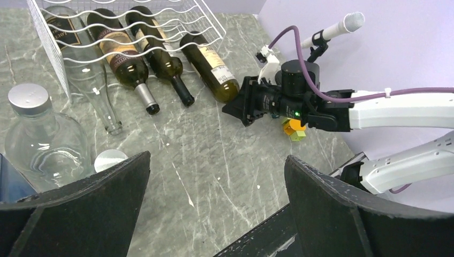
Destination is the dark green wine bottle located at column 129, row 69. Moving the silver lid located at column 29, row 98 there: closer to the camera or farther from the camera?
farther

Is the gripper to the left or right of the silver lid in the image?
right

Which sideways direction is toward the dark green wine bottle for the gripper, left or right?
left

